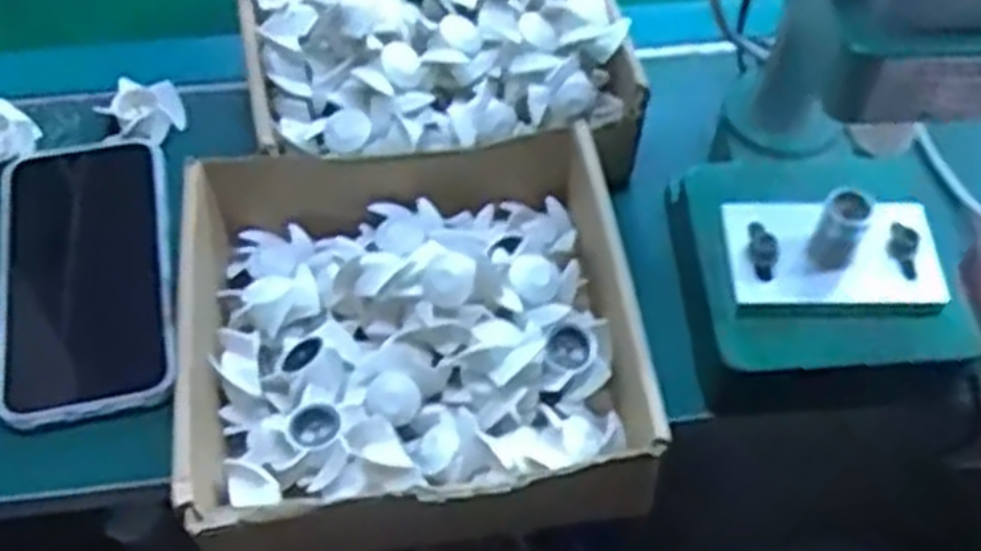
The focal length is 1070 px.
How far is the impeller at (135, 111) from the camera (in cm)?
59.4
